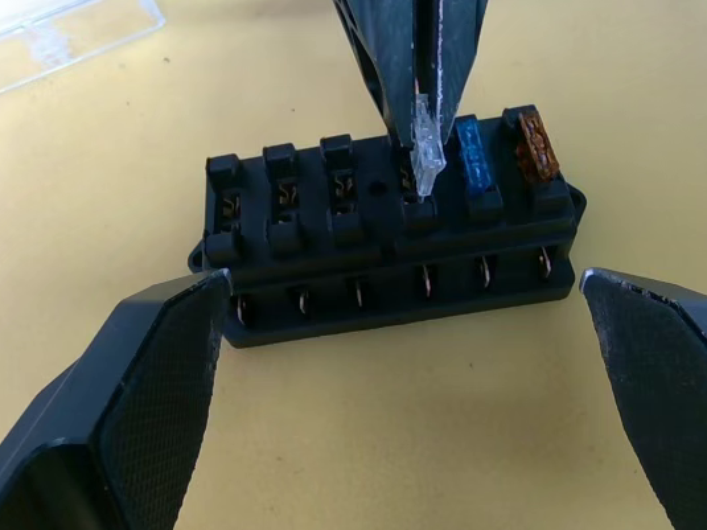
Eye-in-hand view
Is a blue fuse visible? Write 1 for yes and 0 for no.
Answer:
1
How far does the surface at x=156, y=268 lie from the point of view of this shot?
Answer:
approx. 16.0 centimetres
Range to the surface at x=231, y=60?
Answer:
approx. 20.0 centimetres
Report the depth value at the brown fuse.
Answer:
approx. 12.3 centimetres
